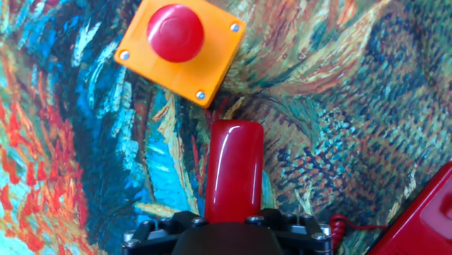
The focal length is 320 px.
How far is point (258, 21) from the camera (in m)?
0.308
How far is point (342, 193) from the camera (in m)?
0.308
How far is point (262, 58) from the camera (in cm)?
30.8
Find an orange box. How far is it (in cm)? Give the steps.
Pixel: (192, 77)
Endpoints: (134, 17), (228, 67)
Size in the image = sqrt((228 - 134)^2 + (67 - 17)^2) = 106 px
Real size ≈ 8.1 cm
Depth = focal length * real size / size in the image = 320 * 8.1 / 106 = 24.5 cm
